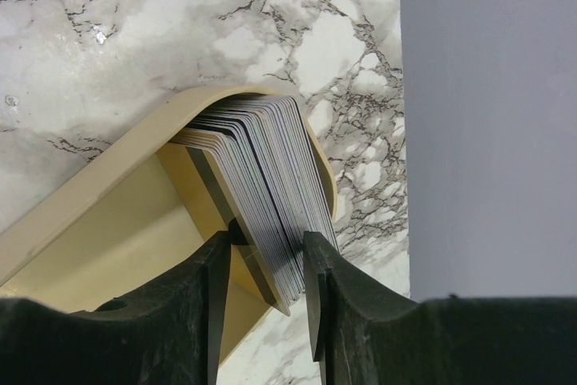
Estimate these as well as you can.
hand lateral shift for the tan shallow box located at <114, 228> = left 7 centimeters
